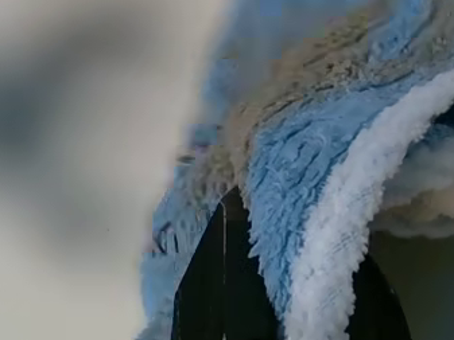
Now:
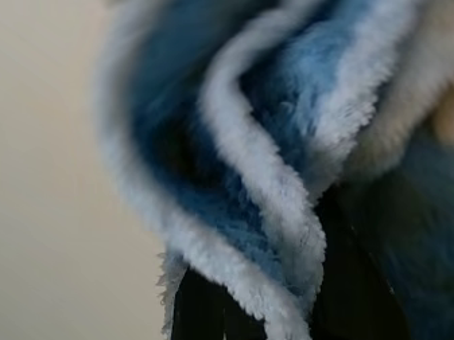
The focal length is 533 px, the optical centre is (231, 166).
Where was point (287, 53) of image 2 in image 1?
moved
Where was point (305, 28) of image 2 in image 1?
moved
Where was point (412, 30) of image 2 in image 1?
moved
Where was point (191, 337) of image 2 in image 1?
on the gripper
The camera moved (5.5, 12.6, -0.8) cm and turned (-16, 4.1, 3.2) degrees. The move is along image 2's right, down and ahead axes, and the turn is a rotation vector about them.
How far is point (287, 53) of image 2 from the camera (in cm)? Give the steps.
In image 1: it moved, so can't triangulate
Estimated depth ≈ 11.3 cm
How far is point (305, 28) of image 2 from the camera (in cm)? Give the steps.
In image 1: it moved, so can't triangulate
Estimated depth ≈ 11.5 cm
